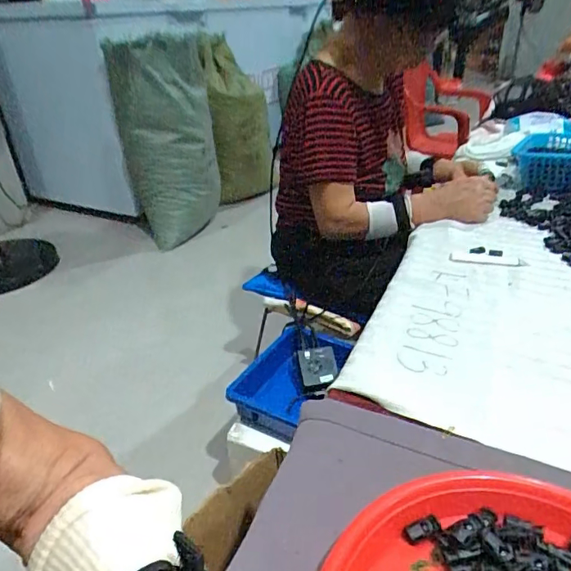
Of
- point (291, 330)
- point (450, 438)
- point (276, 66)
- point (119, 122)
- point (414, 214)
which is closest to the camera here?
point (450, 438)

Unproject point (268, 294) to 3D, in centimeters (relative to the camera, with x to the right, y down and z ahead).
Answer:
(-4.1, 2.3, 115.5)

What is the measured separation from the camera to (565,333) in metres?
0.56

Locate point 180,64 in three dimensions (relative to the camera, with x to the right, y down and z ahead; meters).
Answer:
(-0.374, -0.787, 1.680)

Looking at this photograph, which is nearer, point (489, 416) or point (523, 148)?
point (489, 416)

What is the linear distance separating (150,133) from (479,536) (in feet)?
6.23

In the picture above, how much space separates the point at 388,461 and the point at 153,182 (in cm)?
184.8

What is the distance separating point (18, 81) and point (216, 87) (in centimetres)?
86.6

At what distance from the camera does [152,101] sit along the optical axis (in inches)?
70.74

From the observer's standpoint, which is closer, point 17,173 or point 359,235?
point 359,235

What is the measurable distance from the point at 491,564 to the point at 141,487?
9.33 inches

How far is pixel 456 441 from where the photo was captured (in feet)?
1.41

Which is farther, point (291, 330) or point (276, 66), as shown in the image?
point (276, 66)

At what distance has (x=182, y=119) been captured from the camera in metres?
1.81

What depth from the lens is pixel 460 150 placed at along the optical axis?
1.23 m

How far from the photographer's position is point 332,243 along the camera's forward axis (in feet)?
3.30

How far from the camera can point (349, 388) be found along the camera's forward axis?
494mm

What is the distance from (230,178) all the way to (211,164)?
2.375ft

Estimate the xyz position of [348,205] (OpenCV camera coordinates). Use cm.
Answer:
(12.0, -15.0, 89.2)

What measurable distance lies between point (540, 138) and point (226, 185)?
186.0cm

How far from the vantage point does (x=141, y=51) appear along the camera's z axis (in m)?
1.70

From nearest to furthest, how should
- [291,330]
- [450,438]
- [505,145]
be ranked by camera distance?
1. [450,438]
2. [291,330]
3. [505,145]

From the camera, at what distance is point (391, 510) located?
353 mm
